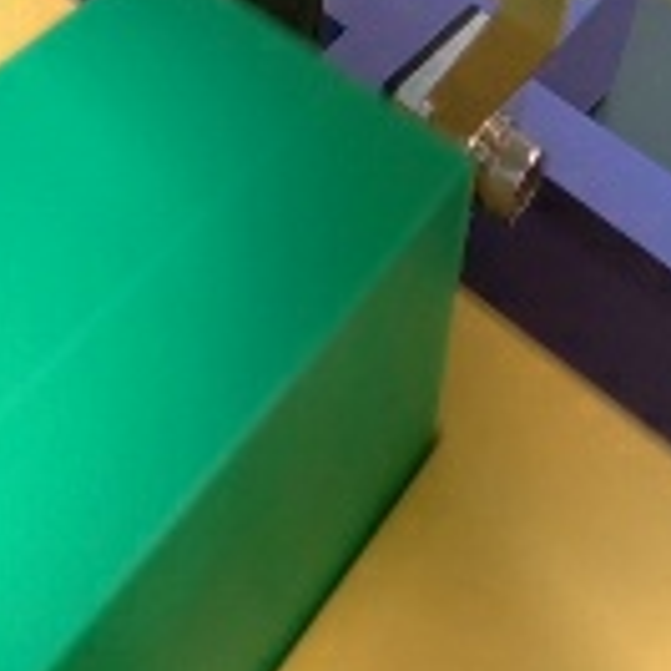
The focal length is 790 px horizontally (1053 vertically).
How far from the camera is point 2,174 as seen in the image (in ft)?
0.193

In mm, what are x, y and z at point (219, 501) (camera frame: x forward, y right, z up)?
(49, -7, -8)

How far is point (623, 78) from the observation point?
8.04 inches

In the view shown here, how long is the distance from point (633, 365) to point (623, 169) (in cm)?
2.6

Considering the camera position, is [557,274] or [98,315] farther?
[557,274]

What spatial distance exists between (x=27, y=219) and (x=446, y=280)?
0.108ft

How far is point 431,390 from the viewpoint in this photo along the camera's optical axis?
74mm

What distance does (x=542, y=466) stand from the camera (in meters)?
0.080

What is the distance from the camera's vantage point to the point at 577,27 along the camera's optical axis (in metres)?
0.167

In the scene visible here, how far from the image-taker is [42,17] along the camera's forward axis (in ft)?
0.389

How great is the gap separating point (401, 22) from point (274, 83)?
0.103 m

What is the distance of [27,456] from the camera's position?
0.154 ft

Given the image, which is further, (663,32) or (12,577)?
(663,32)

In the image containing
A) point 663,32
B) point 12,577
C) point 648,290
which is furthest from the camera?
point 663,32

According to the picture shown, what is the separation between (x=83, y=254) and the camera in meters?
0.055

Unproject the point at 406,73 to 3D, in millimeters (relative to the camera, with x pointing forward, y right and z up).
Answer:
(154, 13, 38)

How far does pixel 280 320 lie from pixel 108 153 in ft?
0.061

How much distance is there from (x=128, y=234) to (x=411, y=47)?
0.112 m

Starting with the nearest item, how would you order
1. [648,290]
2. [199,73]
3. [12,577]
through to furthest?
[12,577], [199,73], [648,290]

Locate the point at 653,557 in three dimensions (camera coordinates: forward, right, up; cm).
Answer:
(7.6, 3.0, -1.6)

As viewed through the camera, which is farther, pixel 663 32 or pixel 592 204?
pixel 663 32

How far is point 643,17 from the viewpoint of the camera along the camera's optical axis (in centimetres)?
21.8
